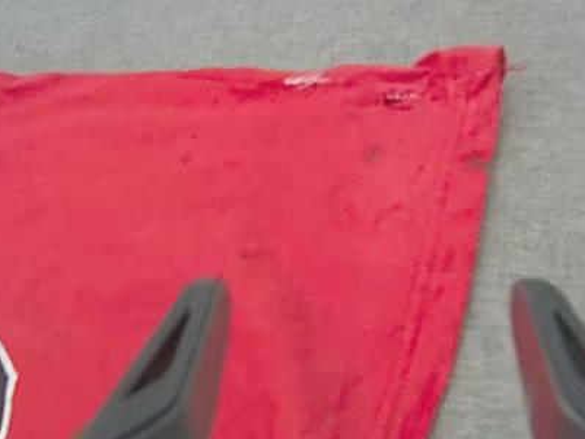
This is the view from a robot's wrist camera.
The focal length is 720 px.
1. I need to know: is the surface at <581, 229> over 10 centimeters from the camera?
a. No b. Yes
b
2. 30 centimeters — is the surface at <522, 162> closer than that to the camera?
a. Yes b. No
a
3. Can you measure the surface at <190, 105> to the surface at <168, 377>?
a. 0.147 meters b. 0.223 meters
b
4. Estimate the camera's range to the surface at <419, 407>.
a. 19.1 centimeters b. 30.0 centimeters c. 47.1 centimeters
a
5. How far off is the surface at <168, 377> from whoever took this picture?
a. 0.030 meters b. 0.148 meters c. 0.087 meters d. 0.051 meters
c
